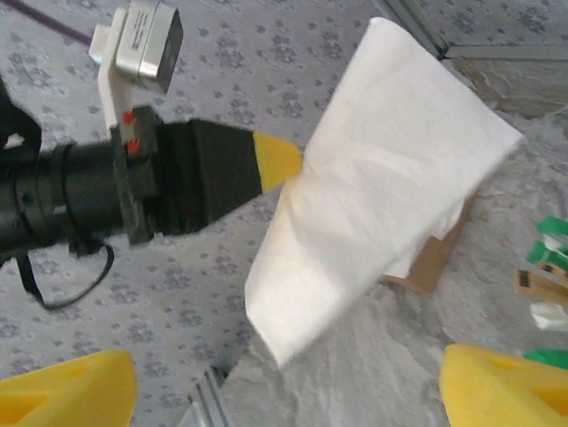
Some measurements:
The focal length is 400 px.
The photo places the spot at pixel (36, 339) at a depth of 605 millimeters.
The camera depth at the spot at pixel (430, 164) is 197 millimeters.
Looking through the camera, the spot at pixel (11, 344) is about 591 millimeters away.
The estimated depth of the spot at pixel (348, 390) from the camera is 519 millimeters.
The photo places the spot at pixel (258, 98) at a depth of 627 millimeters.
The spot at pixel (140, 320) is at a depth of 671 millimeters.
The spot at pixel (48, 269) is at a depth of 572 millimeters.
